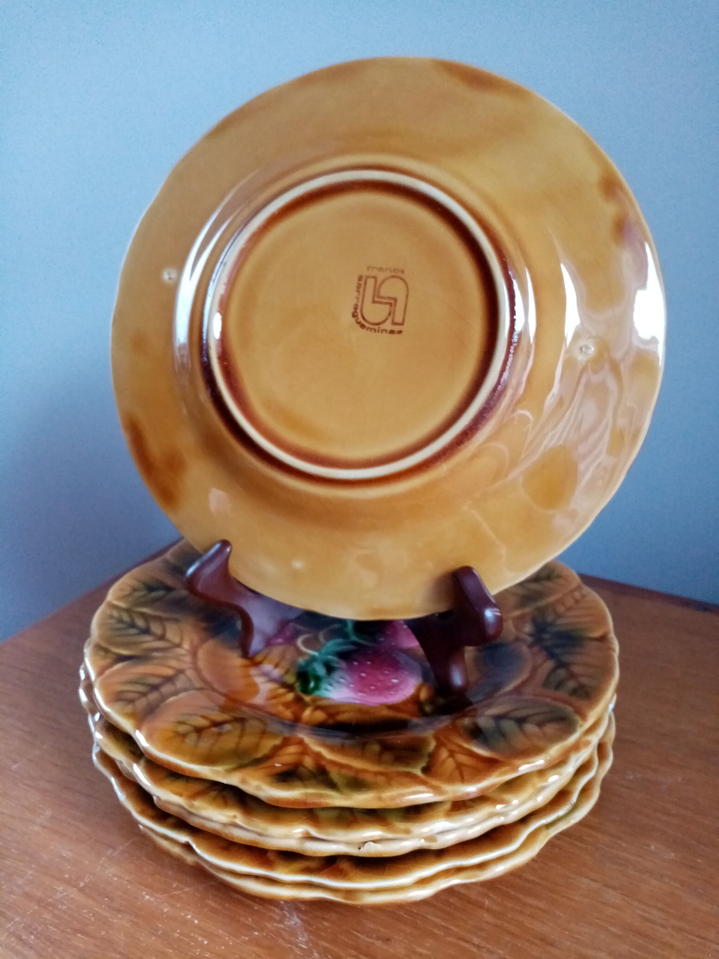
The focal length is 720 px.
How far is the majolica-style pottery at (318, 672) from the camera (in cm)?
28.6
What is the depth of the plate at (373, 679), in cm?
28.6
